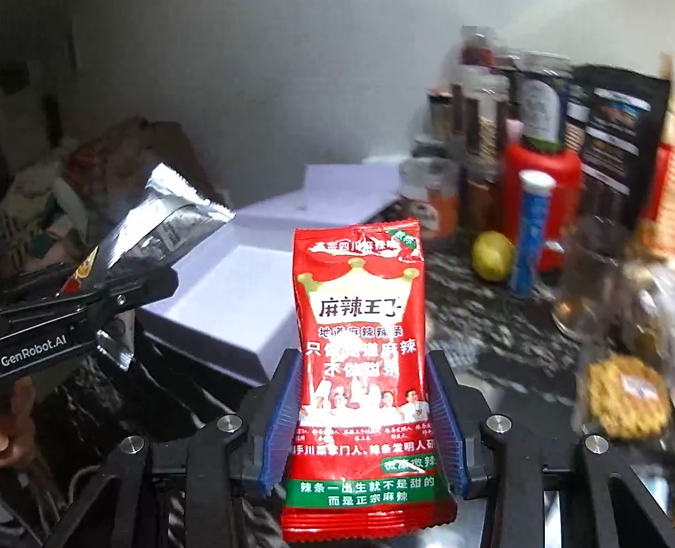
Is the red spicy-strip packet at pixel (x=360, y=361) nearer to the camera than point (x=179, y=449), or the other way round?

point (x=179, y=449)

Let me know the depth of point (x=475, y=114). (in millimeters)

approx. 366 millimeters

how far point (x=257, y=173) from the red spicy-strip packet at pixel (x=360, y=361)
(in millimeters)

approx. 900 millimeters

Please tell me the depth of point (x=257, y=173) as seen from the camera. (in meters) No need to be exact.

approx. 0.93 meters

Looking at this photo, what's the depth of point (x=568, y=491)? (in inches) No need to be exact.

approx. 2 inches

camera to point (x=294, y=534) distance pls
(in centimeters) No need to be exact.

approx. 8 centimeters

